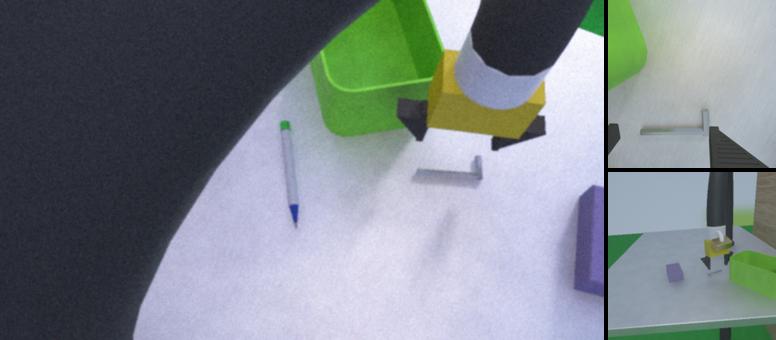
Input: How much distance separates the camera from the hex key seen at (682, 131)? Tell me briefly.
Output: Roughly 16.6 cm.
Input: In this image, is point (655, 62) over 10 cm away from the camera? True or false?
Output: True
Input: Which one is closer to the lens, point (765, 77) or point (633, 116), in this image? Tell me briefly.
Output: Going with point (765, 77).
